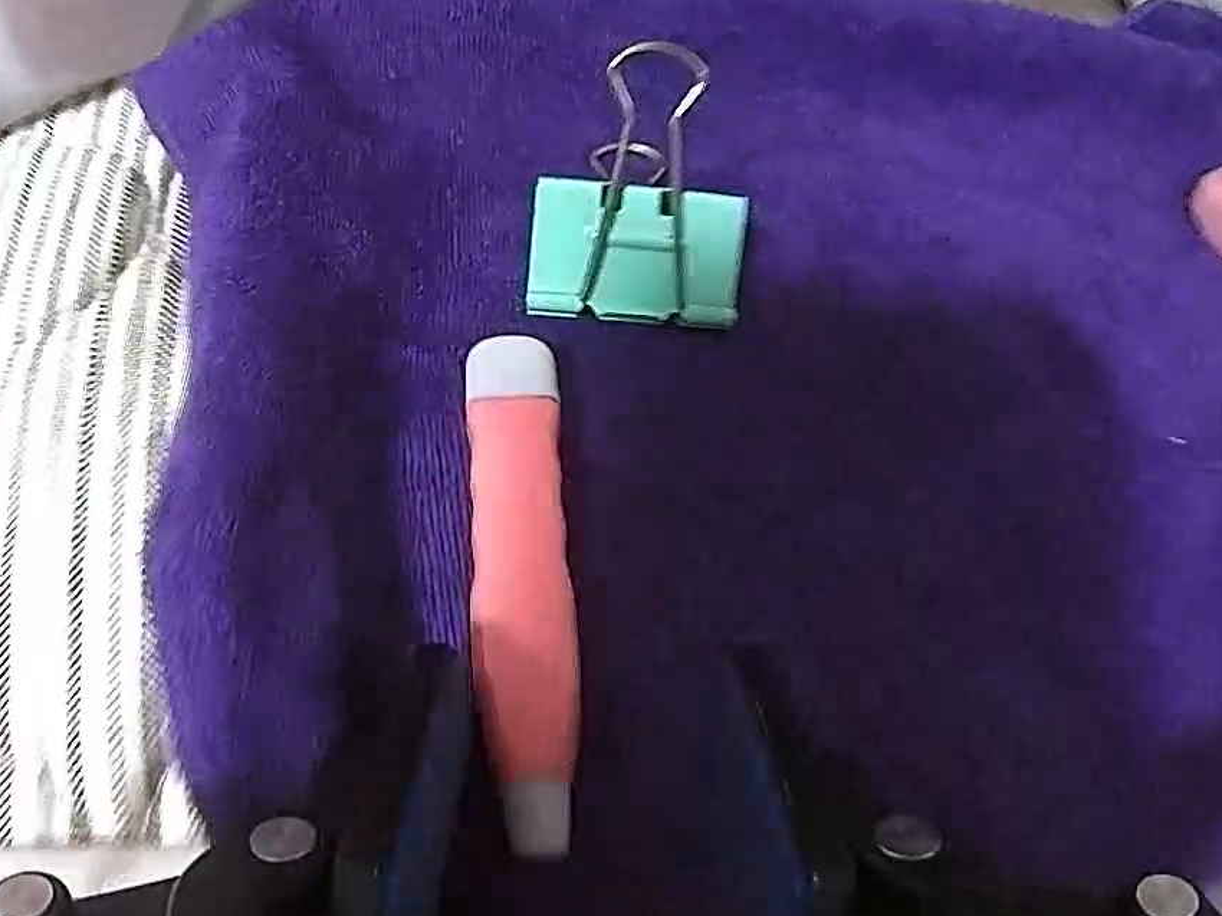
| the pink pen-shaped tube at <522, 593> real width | 1.6 centimeters. |
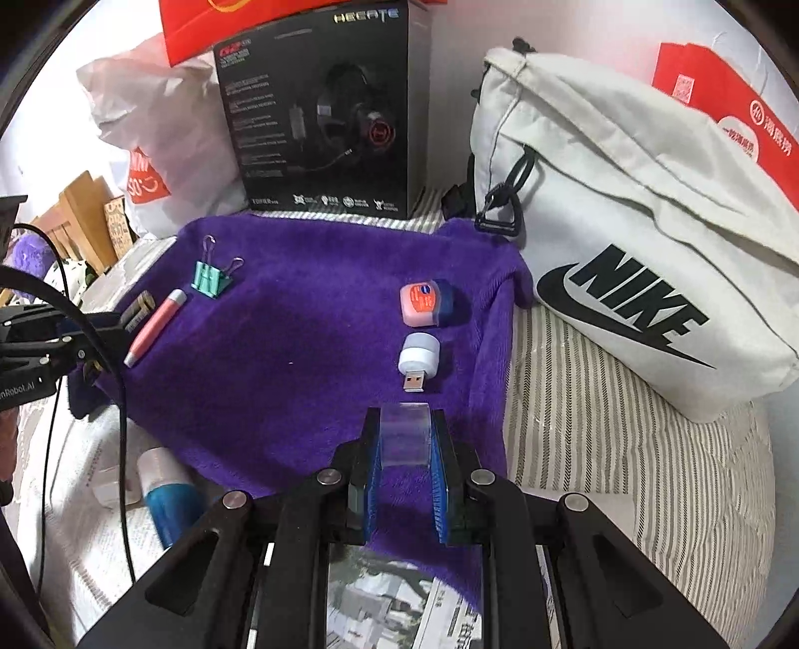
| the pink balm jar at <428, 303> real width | 3.6 centimeters. |
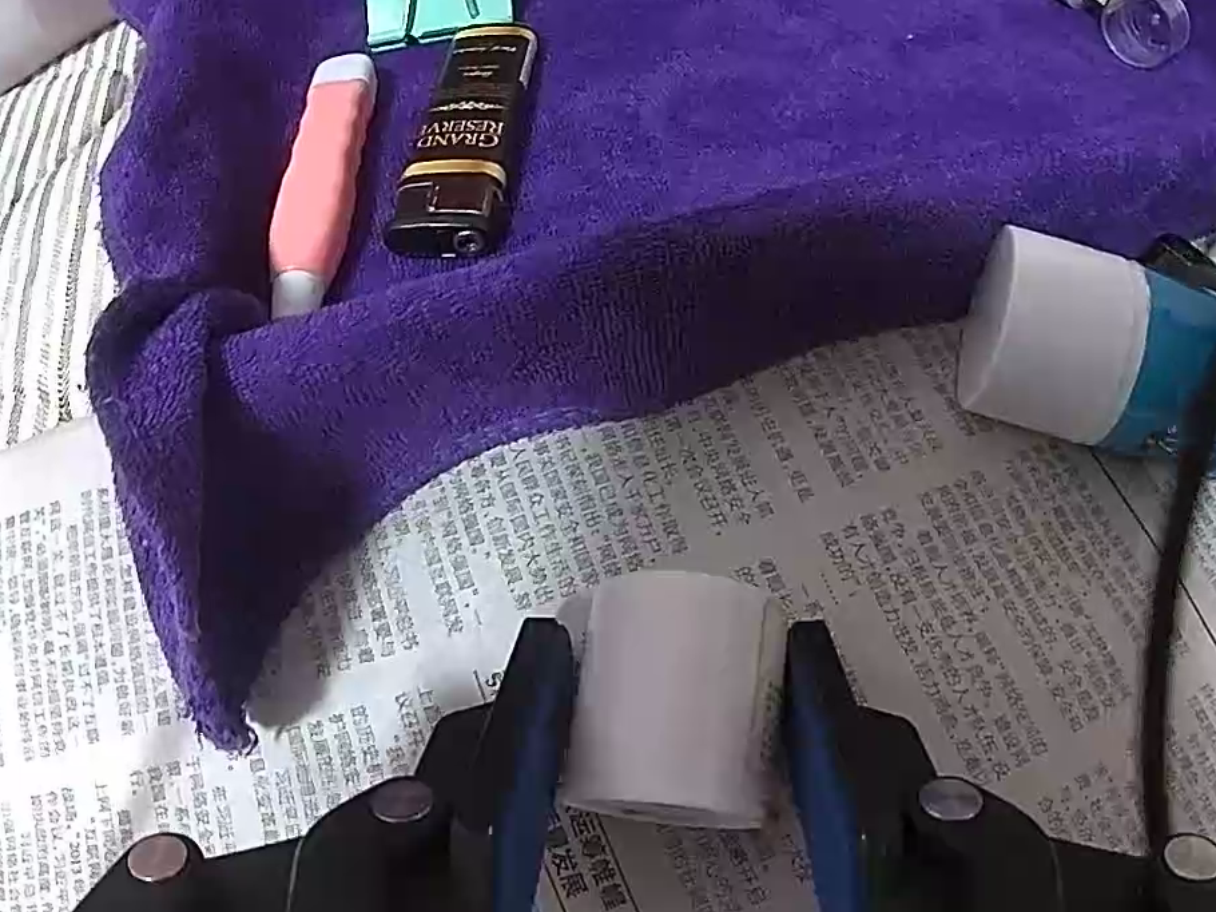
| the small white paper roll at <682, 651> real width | 2.7 centimeters. |
